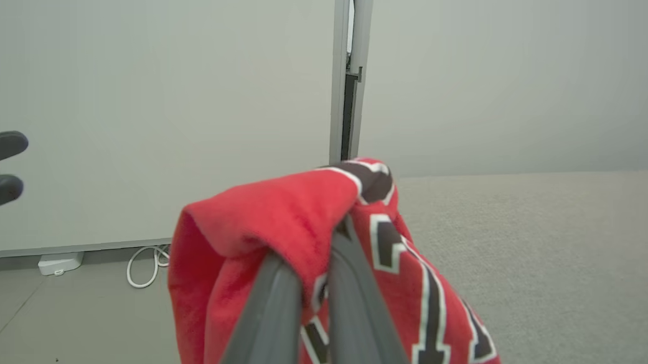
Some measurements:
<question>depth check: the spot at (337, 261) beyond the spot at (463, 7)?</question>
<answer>no</answer>
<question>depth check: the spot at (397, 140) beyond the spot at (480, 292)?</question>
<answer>yes</answer>
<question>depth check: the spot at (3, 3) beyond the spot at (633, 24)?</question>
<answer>no</answer>
